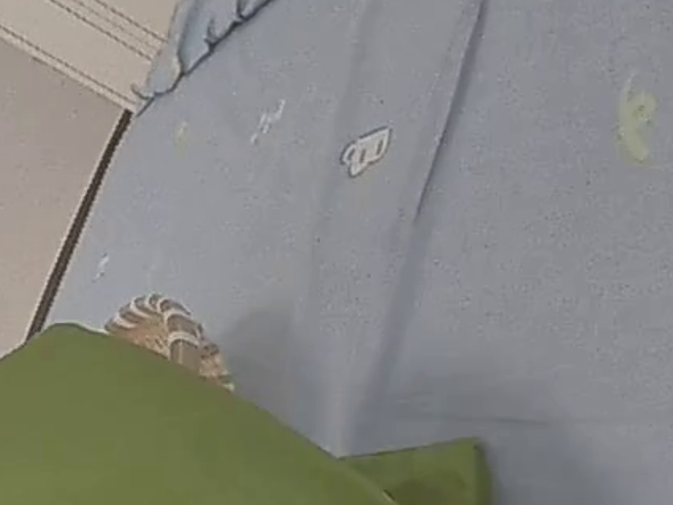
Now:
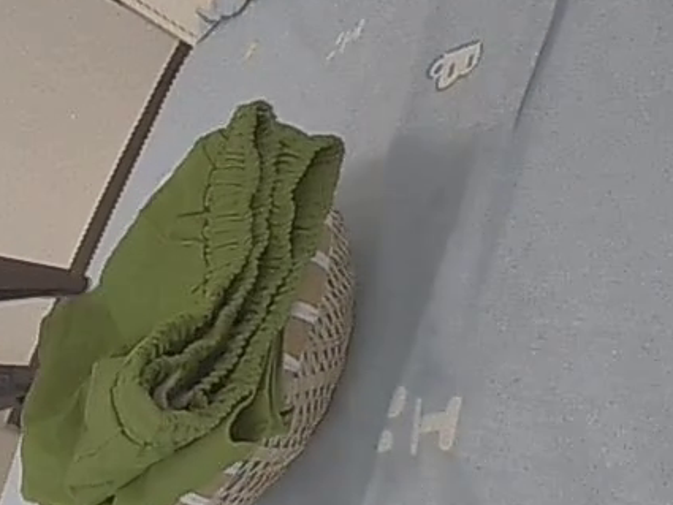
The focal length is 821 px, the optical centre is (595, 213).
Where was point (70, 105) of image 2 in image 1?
[15, 179]
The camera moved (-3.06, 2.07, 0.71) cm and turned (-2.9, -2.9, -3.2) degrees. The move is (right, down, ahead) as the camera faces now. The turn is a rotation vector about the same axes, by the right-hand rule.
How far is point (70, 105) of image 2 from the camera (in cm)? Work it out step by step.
Same point in image 1: (15, 179)
Lens distortion: too large to triangulate
Depth ≈ 223.4 cm
